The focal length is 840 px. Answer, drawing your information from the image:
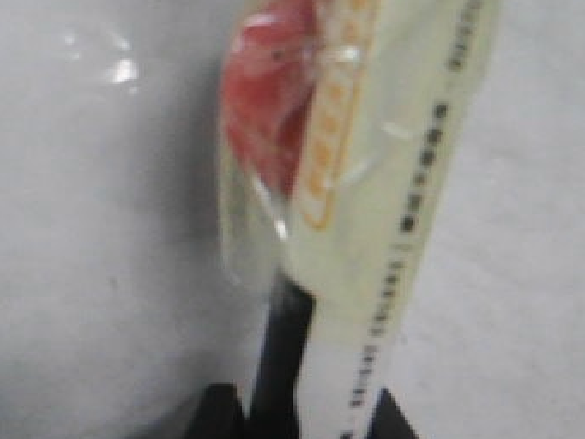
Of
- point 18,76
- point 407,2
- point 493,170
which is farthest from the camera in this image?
point 493,170

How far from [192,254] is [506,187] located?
2.18 inches

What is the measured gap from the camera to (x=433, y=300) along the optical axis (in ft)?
0.478

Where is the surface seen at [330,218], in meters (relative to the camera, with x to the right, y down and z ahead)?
(0.004, 0.000, 0.088)

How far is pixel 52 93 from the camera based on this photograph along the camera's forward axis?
0.117m

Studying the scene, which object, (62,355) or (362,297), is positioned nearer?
(362,297)

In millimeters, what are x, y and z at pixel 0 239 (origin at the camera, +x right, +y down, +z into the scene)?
(-41, 3, 120)

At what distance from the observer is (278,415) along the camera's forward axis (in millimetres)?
100

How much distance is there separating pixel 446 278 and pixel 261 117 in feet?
0.203

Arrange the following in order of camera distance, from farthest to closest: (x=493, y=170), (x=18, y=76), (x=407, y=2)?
(x=493, y=170) → (x=18, y=76) → (x=407, y=2)

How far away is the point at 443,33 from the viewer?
78mm

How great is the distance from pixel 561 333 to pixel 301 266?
0.082 metres

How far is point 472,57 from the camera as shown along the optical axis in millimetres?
80

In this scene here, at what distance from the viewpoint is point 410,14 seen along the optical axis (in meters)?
0.077

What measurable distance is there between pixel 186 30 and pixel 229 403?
0.173 feet

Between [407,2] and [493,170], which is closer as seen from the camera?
[407,2]

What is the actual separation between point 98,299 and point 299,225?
4.7 cm

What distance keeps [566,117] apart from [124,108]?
0.248ft

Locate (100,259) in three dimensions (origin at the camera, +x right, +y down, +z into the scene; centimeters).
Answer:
(-2.8, 0.6, 12.5)

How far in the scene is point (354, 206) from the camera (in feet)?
0.283

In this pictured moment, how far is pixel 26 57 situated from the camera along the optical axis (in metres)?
0.115

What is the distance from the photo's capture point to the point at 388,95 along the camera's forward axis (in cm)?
8.1
